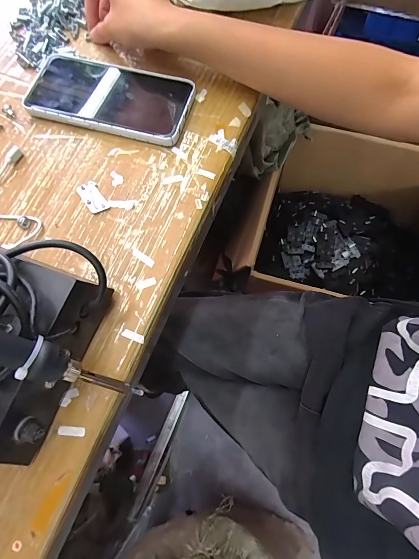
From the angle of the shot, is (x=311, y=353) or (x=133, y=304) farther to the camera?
(x=311, y=353)

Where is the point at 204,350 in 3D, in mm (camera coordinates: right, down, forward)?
(-7, 104, 457)

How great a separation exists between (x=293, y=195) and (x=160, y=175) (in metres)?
0.817

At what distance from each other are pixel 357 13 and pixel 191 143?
63.6cm

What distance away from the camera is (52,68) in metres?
0.331

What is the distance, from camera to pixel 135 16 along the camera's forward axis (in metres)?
0.292

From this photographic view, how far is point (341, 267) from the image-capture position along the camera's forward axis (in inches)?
33.82

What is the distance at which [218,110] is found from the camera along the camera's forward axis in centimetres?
32.1

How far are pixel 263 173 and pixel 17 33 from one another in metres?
0.538

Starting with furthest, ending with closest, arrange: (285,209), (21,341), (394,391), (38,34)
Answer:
(285,209) → (38,34) → (394,391) → (21,341)

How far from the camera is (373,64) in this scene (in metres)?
0.262

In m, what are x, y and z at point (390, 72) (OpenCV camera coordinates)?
(0.151, -0.173, 0.260)

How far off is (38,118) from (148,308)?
0.238 m

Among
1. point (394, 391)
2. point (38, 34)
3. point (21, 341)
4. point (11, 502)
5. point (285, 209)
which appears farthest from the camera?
point (285, 209)

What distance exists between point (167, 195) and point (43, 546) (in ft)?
0.934

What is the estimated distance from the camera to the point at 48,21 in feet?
1.166

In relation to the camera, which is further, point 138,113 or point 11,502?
point 138,113

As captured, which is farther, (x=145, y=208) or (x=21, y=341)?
(x=145, y=208)

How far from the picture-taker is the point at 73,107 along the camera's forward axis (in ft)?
1.034

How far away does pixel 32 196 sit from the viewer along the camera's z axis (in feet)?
0.973

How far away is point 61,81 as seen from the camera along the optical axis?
32.6cm

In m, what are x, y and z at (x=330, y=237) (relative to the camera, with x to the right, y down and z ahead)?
(0.340, -0.117, 0.870)

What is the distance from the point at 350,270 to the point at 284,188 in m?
0.349
